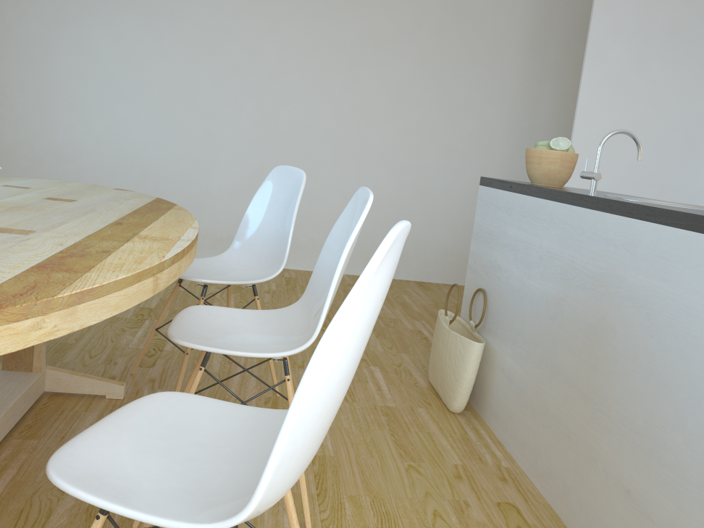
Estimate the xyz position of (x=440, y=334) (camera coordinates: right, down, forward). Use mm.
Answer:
(377, 300, 2776)

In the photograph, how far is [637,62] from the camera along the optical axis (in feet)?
12.4

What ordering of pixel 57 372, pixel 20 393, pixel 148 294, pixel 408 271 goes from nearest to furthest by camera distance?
pixel 148 294
pixel 20 393
pixel 57 372
pixel 408 271

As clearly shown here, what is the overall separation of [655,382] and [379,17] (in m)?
3.97

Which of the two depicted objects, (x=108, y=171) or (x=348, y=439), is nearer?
(x=348, y=439)

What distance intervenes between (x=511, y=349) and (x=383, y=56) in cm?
317

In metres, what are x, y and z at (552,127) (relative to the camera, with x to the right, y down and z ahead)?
(1.64, -1.12, 5.17)

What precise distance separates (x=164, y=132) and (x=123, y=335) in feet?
7.24

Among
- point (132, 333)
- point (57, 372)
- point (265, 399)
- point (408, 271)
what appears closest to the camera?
point (57, 372)

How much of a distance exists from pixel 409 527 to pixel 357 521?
0.47ft

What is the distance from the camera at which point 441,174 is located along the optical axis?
5126mm

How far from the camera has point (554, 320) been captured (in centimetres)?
208

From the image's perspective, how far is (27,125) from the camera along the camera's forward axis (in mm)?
4642

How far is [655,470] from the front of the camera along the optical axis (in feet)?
5.02

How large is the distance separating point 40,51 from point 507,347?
4.00 meters

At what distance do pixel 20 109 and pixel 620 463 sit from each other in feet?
15.0

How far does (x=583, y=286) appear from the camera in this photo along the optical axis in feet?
6.27

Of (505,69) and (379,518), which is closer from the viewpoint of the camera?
(379,518)

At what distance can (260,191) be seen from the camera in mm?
2713

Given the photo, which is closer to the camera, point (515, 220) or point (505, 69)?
point (515, 220)

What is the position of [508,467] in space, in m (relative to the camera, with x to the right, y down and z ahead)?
(0.53, 0.69, 2.23)

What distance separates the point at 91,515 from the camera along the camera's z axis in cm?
168

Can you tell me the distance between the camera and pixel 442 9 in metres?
4.87
